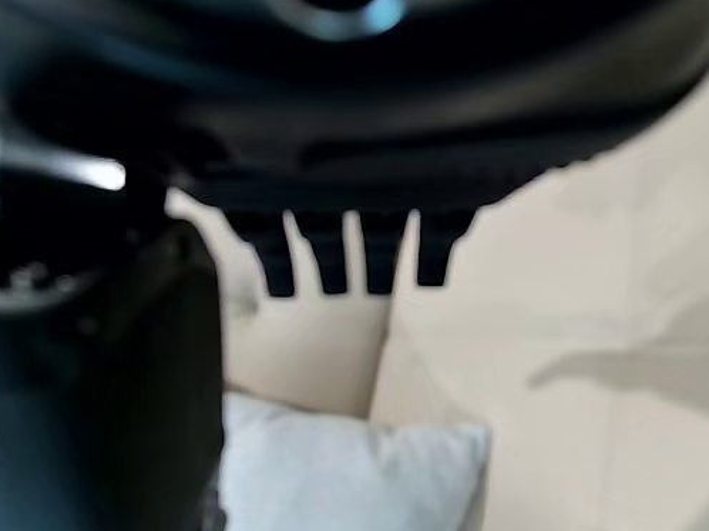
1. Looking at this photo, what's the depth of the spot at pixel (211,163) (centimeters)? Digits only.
6.4
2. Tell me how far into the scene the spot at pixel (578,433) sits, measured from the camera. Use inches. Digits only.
11.3
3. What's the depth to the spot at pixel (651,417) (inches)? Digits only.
9.6
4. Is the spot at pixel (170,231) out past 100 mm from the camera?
no
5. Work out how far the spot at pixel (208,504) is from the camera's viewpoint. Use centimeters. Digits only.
7.9
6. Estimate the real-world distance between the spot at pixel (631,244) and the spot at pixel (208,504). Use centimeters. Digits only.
31.1
